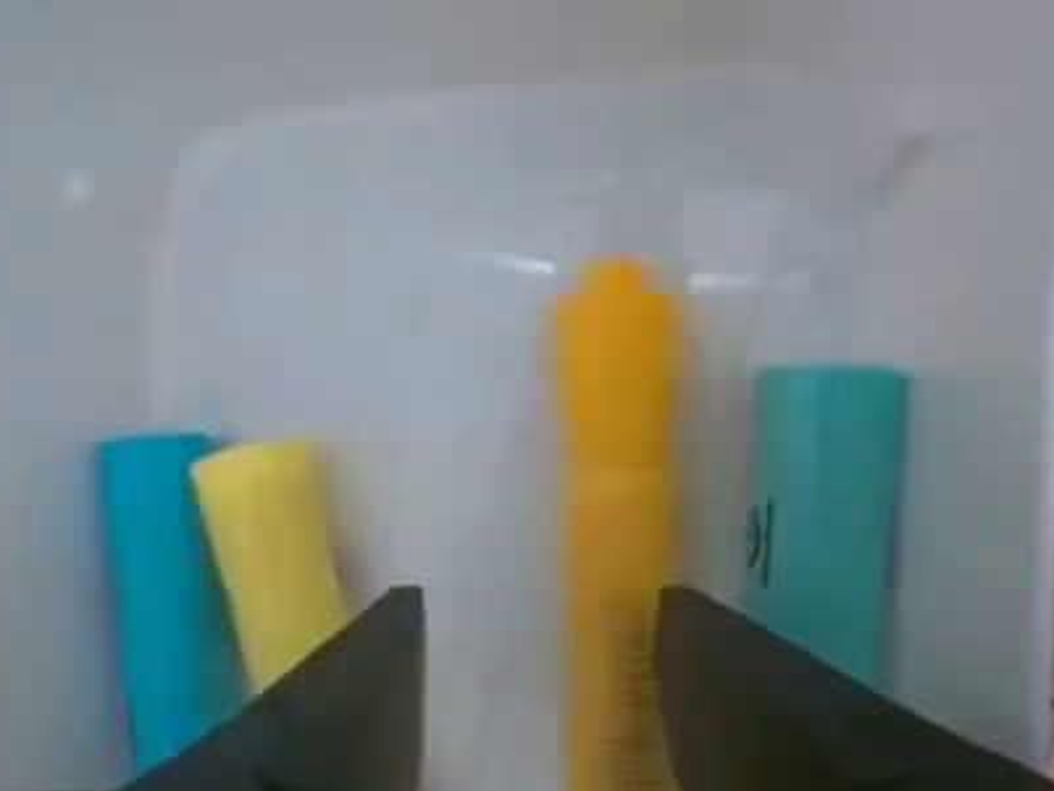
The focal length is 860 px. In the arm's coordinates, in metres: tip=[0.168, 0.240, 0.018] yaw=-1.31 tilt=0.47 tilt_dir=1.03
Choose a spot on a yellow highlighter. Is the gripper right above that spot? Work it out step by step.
Yellow highlighter: at (616, 316)
Where the gripper would land: (572, 604)
Offset right in the image ≈ 0.006 m
Offset up in the image ≈ 0.041 m
Image right, in the arm's axes = (cos(yaw), sin(yaw)) = (cos(-1.31), sin(-1.31)) = (0.258, -0.966)
Image up, in the arm's axes = (-sin(yaw), cos(yaw)) = (0.966, 0.258)
Move = offset right × image right + offset up × image up = 0.006 × (0.258, -0.966) + 0.041 × (0.966, 0.258) = (0.041, 0.005) m
Goal = tip + move = (0.168, 0.240) + (0.041, 0.005) = (0.209, 0.245) m
Distance to move = √(0.041² + 0.005²) = 0.041 m
Lined up (within 0.02 m)? 0.041 ≥ 0.02, so no
